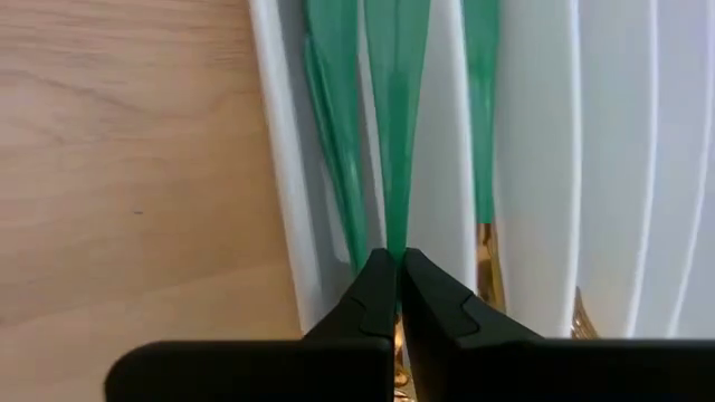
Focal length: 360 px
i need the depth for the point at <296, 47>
0.119 meters
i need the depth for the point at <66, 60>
0.097 meters
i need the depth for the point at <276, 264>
0.128 meters
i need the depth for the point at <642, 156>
0.177 meters
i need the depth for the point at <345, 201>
0.130 meters
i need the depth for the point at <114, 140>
0.104 meters
